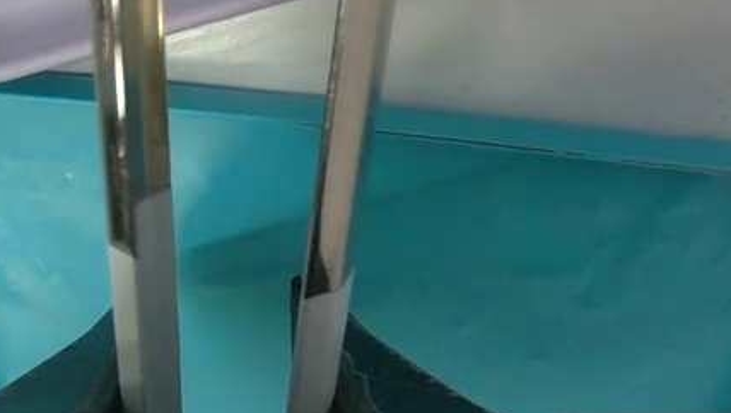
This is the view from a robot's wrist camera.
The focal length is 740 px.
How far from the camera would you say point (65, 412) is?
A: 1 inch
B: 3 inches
B: 3 inches

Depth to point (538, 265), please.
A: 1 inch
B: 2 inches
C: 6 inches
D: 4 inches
C: 6 inches

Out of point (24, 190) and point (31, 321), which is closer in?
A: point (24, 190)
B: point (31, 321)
A: point (24, 190)

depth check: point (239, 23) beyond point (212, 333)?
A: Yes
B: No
B: No

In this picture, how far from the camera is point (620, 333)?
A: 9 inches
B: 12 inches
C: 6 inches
C: 6 inches

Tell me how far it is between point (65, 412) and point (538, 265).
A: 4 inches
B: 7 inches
A: 4 inches

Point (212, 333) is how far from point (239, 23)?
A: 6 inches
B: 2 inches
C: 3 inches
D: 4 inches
C: 3 inches

